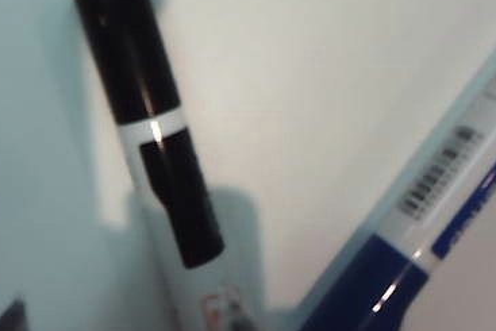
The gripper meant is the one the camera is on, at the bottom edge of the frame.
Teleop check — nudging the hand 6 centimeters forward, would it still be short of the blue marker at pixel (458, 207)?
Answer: No.
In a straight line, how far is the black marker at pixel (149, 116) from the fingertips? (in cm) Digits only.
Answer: 4.3
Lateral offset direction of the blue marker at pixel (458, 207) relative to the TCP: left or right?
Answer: right
